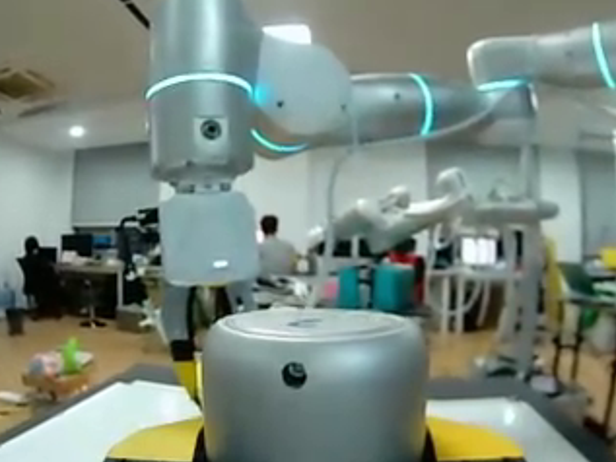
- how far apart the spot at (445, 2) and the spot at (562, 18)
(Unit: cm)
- About 89.3cm, straight-line.
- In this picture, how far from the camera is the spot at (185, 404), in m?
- About 0.499m.
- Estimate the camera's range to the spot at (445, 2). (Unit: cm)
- Close to 240.7cm.
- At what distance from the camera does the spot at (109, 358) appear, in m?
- Maybe 3.108m.
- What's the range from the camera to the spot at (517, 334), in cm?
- It's about 191.6cm away.
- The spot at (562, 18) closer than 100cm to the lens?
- Nope.
